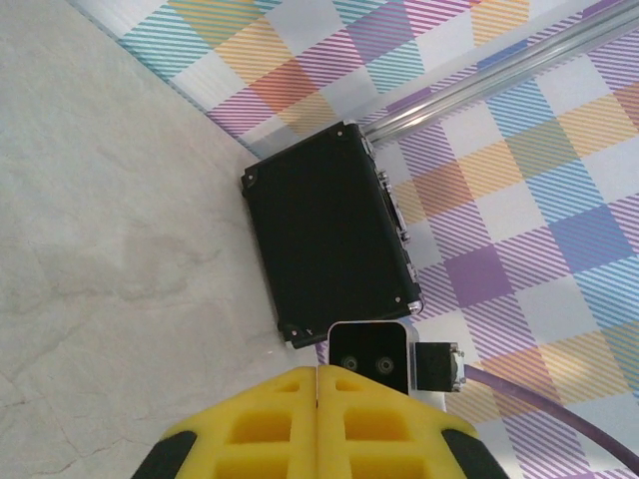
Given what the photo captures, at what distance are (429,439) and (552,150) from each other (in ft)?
2.433

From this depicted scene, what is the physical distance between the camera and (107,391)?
0.311m

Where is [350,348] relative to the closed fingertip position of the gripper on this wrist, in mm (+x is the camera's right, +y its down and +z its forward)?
(18, 19, 103)

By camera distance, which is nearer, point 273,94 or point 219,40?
point 219,40

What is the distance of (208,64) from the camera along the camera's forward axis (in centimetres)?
57.4

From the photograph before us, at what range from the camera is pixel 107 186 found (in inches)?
15.31

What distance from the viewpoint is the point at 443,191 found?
72.7 centimetres

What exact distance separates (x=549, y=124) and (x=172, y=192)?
633mm

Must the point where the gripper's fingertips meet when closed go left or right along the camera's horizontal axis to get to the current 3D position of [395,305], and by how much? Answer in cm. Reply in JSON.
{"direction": "right", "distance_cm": 10.7}

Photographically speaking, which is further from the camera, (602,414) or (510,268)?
(510,268)

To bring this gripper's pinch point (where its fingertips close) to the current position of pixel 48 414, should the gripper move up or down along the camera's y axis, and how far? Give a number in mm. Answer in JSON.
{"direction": "down", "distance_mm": 85}

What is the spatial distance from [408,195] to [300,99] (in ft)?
0.887

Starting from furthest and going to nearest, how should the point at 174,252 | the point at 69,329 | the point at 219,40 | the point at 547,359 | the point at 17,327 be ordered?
1. the point at 547,359
2. the point at 219,40
3. the point at 174,252
4. the point at 69,329
5. the point at 17,327

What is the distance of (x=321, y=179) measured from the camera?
0.578 meters

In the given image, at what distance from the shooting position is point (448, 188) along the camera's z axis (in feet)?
2.376

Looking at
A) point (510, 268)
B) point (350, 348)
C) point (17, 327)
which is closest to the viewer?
point (350, 348)

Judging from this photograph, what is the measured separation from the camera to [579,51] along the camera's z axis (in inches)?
26.80

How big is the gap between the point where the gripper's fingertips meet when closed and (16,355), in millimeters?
267

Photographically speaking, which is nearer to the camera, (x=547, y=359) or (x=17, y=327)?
(x=17, y=327)

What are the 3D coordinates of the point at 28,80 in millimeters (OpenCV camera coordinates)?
(-258, -145, 351)

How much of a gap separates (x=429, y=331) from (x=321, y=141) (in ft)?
1.211

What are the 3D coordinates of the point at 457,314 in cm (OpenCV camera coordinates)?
(24.3, 12.5, 66.1)

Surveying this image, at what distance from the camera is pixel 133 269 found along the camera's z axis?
0.381 m

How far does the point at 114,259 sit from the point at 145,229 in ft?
0.199

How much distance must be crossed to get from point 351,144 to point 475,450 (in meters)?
0.536

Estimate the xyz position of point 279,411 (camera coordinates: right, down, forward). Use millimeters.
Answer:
(-6, 31, 70)

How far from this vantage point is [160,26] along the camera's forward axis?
50.3 centimetres
